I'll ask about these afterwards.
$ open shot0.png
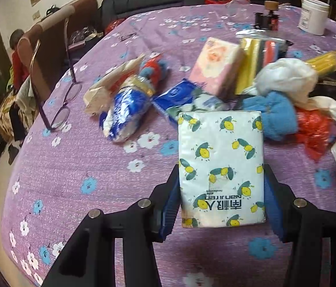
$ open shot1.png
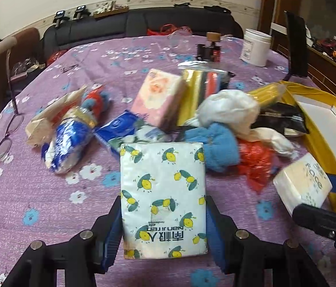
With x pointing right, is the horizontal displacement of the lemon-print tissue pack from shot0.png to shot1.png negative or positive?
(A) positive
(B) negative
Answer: B
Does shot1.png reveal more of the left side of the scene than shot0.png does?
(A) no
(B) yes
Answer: A
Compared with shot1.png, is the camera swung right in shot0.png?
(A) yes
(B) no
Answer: B
